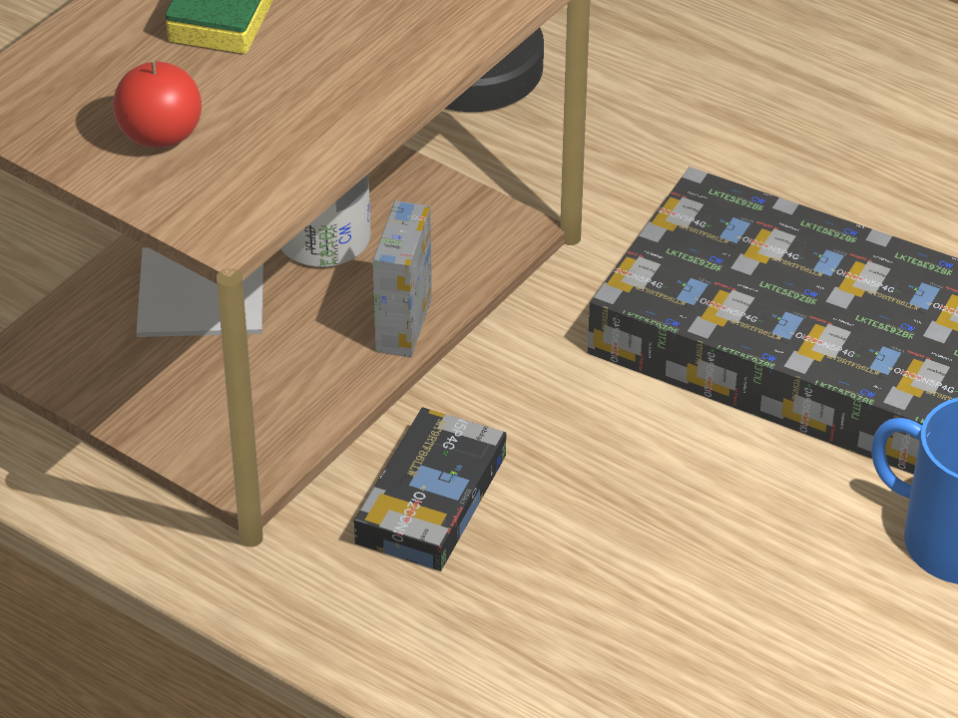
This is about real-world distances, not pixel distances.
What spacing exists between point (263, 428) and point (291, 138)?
248 millimetres

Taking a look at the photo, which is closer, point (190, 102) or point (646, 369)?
point (190, 102)

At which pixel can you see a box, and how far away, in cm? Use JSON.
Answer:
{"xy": [430, 489], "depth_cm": 195.9}

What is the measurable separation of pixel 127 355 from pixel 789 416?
19.66 inches

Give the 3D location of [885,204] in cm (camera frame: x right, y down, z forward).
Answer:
(32.8, -12.4, 221.8)

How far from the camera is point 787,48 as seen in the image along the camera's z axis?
2.361 m

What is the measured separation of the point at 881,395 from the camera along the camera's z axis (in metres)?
1.987

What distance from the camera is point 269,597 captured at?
75.66 inches

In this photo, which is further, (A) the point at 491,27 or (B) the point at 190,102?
(A) the point at 491,27

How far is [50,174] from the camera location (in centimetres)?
185.3

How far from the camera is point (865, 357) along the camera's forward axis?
201.4 centimetres

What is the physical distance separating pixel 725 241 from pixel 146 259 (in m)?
0.451

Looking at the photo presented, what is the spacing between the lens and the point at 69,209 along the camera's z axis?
2.211 metres

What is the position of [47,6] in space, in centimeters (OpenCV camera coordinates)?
(-37.7, -30.8, 240.0)

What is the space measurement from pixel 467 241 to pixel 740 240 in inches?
8.61

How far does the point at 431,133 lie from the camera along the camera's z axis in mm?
2280

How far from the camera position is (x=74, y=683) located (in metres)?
2.829
